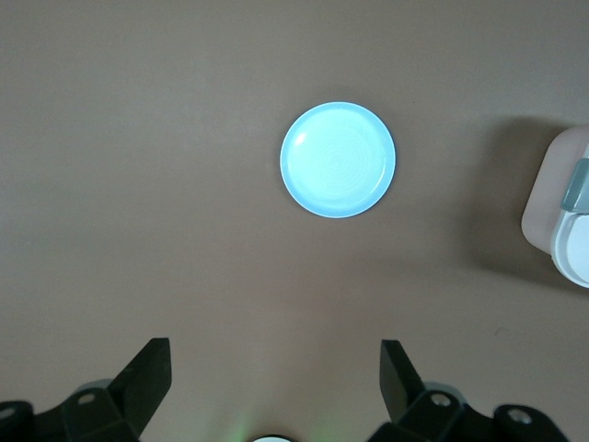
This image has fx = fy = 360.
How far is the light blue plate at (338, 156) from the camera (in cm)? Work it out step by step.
Actual size ≈ 18.6 cm
Opposite edges: (338, 102), (338, 217)
Size in the image = 217 − 102 = 115 px
Distance = focal length × actual size ÷ size in the image = 360 × 18.6 ÷ 115 = 58.2 cm
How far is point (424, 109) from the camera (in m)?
0.569
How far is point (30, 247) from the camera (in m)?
0.678
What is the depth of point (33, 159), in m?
0.645
